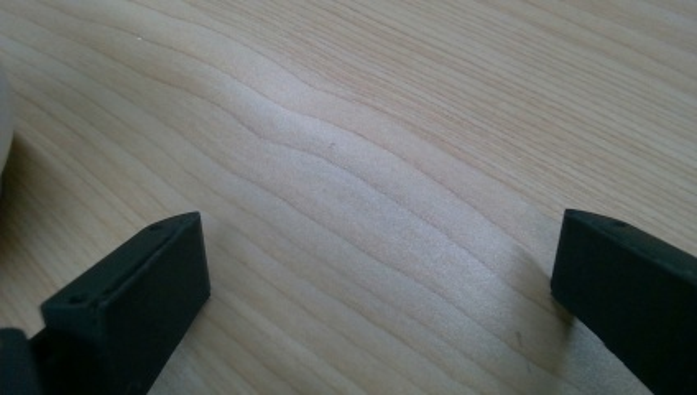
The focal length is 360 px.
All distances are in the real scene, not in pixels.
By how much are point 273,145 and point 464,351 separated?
0.275ft

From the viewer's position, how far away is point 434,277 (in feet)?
0.327

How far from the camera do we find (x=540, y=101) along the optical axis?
0.418 ft

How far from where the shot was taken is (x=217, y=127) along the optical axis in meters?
0.123

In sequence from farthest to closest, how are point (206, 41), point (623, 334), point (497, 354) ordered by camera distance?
point (206, 41), point (497, 354), point (623, 334)

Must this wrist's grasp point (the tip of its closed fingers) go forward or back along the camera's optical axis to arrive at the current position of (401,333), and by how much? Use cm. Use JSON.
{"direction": "back", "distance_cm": 1.9}

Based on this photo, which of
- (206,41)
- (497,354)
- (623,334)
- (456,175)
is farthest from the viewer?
(206,41)

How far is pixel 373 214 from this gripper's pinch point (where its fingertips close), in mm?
4

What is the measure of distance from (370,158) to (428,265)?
3.9 cm

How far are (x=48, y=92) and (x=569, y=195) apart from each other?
0.606ft

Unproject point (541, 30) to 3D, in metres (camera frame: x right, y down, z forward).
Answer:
(0.078, -0.067, 0.144)

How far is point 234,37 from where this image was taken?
0.469 feet

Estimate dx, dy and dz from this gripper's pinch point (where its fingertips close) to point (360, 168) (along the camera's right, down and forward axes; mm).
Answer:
(-5, -16, 3)

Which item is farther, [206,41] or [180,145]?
[206,41]

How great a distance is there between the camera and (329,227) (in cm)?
10.7

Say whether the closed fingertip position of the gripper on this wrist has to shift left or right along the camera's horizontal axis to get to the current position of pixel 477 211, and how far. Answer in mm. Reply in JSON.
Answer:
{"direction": "right", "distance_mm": 31}

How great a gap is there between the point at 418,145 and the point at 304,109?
42 mm

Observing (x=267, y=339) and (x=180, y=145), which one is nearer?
(x=267, y=339)

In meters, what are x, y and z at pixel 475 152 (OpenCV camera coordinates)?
(0.042, -0.015, 0.118)

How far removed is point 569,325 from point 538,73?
90mm

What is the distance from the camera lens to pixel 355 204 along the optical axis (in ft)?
0.361

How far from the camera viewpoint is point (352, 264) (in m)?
0.102

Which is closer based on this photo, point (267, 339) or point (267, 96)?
point (267, 339)

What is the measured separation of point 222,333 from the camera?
9.4cm

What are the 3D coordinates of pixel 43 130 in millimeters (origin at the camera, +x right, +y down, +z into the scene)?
(-106, -23, 124)

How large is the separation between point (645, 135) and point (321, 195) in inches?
4.38

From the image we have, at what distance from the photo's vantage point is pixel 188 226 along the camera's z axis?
2.98 inches
